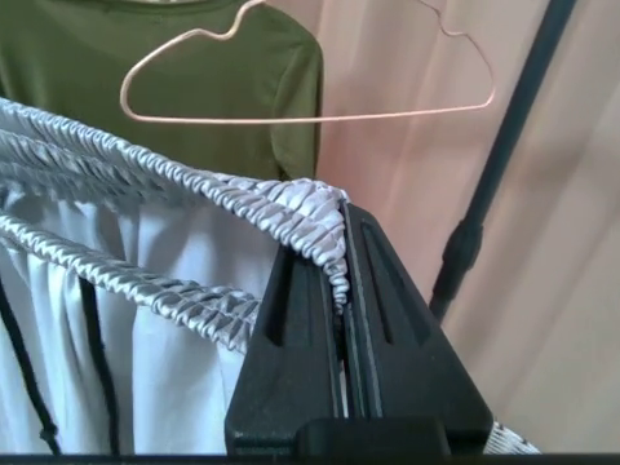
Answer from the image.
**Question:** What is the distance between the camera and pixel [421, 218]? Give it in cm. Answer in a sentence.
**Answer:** The camera sees pixel [421, 218] at a depth of 75.4 cm.

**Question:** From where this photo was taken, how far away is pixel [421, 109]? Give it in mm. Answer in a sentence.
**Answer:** The camera sees pixel [421, 109] at a depth of 662 mm.

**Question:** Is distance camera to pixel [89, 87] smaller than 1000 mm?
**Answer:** Yes

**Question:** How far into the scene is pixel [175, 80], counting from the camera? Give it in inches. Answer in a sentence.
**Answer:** The z-distance from the camera to pixel [175, 80] is 21.1 in.

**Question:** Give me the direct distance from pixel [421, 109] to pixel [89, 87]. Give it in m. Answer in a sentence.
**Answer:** The distance of pixel [421, 109] from pixel [89, 87] is about 0.471 m.

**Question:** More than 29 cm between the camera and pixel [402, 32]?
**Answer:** Yes

